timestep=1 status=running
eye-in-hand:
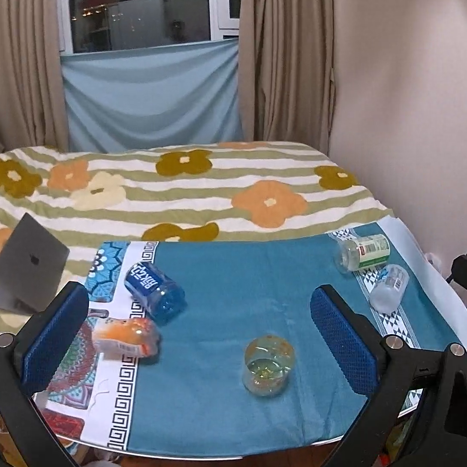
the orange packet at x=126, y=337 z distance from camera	30.7 cm
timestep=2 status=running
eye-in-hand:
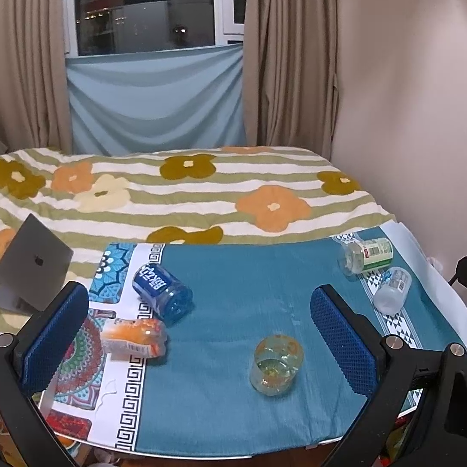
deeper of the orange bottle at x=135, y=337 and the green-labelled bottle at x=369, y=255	The green-labelled bottle
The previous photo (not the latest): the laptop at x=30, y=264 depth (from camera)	61.8 cm
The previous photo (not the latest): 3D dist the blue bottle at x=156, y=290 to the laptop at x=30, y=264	48.5 cm
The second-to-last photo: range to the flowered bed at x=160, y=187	103.9 cm
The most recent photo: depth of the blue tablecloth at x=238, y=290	43.7 cm
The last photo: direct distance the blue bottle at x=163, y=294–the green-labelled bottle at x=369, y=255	36.6 cm
